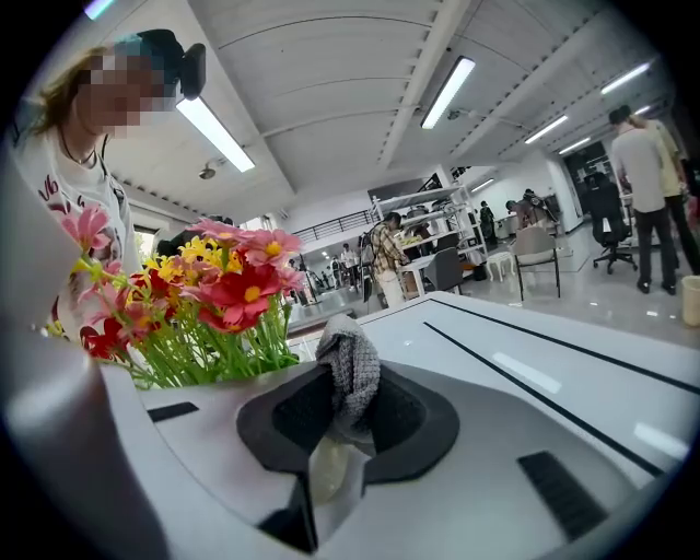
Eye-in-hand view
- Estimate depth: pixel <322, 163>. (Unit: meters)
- 2.682 m or so.
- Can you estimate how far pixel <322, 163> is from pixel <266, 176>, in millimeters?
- Around 1042 mm, point to point.
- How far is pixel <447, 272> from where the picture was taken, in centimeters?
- I'd estimate 162.8 cm.
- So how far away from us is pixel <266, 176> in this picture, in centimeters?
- Close to 244.2 cm.
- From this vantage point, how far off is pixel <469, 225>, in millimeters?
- Maybe 3033 mm.
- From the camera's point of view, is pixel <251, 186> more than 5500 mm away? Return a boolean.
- false
